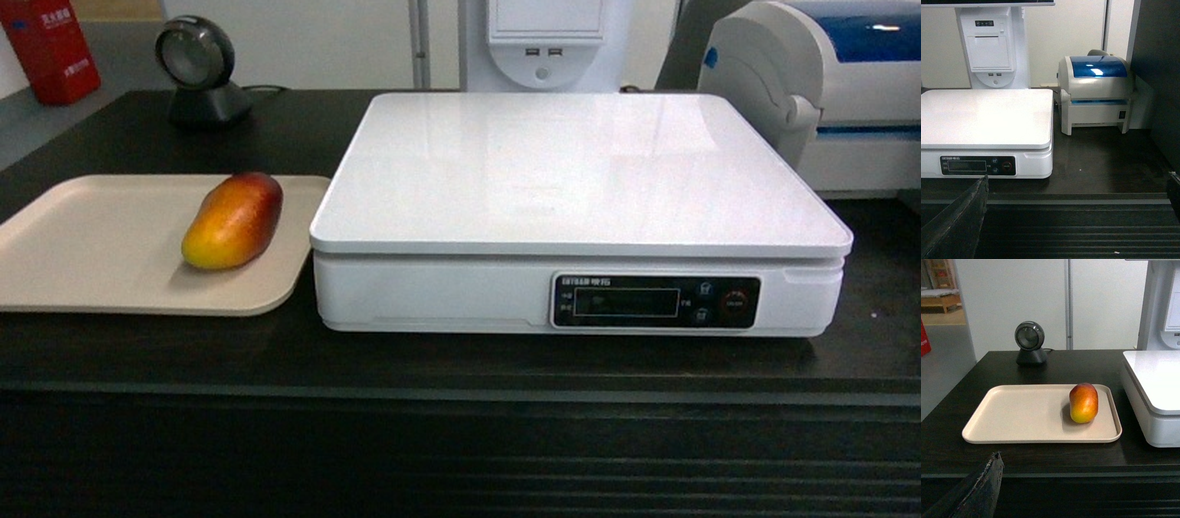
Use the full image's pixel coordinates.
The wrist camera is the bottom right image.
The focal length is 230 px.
**From this photo, how wide is the dark red mango at pixel <1083, 403>, in m? A rough figure will do. Tell me briefly.**
Best guess: 0.06 metres.

